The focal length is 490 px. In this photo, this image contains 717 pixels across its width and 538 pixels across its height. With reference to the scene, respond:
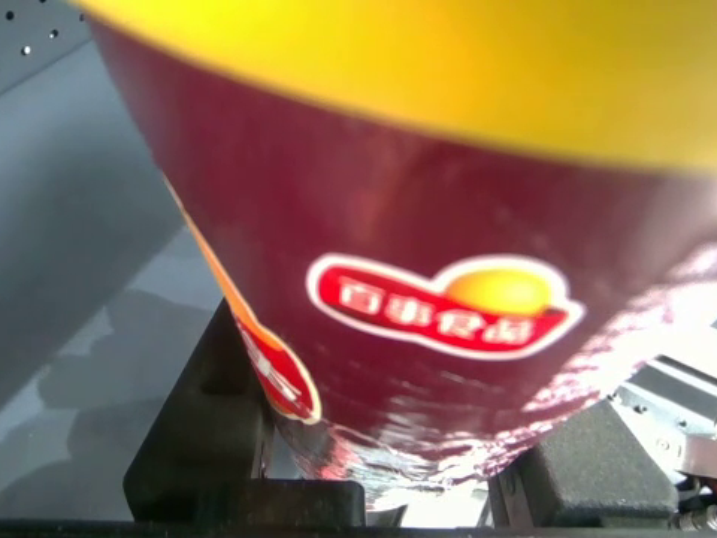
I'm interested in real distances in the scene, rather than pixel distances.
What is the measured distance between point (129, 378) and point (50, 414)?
0.04 m

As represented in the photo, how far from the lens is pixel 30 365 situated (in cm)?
21.7

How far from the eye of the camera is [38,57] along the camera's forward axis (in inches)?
11.95

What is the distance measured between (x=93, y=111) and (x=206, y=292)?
0.483ft

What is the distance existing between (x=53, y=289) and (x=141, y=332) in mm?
50

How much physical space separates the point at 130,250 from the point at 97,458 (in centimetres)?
10.7

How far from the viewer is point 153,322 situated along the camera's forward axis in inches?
9.54

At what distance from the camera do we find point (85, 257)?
249mm

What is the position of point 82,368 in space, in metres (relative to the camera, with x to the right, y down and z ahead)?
(-0.131, 0.047, 0.223)

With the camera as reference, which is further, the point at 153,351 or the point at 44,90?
the point at 44,90

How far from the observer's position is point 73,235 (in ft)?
0.83

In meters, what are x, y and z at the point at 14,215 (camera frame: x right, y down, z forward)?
(-0.185, -0.029, 0.250)

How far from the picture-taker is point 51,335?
0.23 meters

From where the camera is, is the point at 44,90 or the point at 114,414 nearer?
the point at 114,414

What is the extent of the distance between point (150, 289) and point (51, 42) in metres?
0.19

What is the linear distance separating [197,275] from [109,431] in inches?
3.49

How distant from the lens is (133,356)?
231 mm

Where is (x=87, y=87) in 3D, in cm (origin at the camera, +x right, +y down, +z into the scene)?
(-17.7, -11.9, 30.8)

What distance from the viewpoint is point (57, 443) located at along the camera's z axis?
0.672 ft

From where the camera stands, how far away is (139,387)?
0.740 ft
